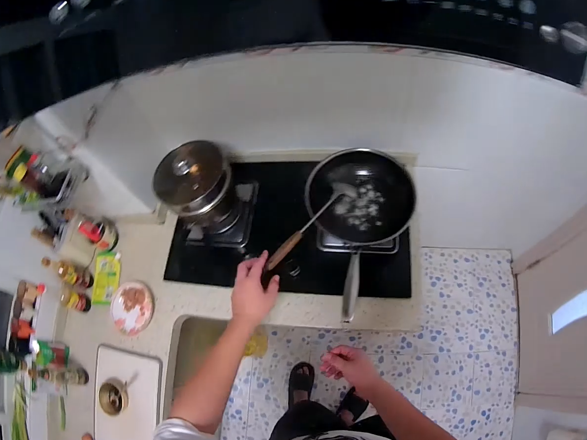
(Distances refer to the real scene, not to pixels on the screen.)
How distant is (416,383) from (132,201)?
1535mm

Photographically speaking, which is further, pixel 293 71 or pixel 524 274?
pixel 524 274

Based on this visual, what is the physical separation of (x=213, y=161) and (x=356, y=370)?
60.5cm

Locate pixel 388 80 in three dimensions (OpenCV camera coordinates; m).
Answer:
(0.248, -0.372, 0.718)

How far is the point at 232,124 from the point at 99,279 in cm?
74.9

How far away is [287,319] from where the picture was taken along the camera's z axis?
2.668 ft

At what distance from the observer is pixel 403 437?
0.424 meters

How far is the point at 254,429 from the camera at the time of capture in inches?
51.28

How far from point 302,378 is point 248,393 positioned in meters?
0.300

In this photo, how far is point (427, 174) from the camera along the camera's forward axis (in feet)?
3.260

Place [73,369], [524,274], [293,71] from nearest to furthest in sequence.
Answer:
[293,71], [73,369], [524,274]

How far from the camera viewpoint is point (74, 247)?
0.919 meters

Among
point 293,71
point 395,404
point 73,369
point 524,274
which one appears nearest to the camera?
point 395,404

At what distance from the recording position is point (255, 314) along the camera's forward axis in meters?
0.552

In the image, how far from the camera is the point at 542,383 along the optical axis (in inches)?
40.54

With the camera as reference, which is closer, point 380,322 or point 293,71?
point 293,71

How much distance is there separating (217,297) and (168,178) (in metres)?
0.379

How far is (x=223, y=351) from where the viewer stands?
466mm

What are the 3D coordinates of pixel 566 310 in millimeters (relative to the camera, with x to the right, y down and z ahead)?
(1294, 403, 953)

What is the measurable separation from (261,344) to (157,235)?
84.4cm

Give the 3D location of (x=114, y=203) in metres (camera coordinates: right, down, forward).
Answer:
(-0.632, -0.067, 0.943)

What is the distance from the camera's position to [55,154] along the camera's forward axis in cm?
65.9

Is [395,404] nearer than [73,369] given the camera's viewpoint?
Yes
